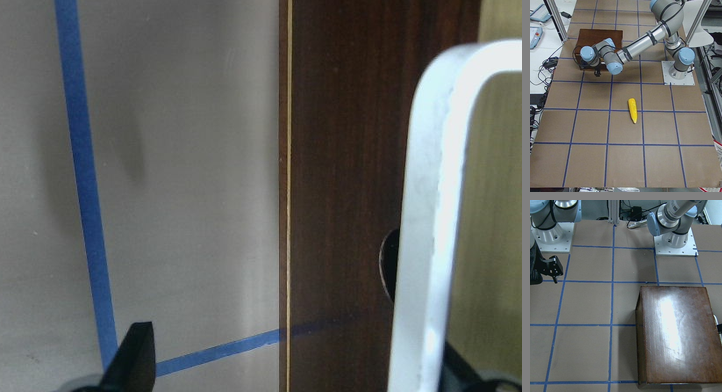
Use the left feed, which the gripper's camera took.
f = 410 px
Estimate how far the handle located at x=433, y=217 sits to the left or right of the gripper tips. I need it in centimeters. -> 3.8 right
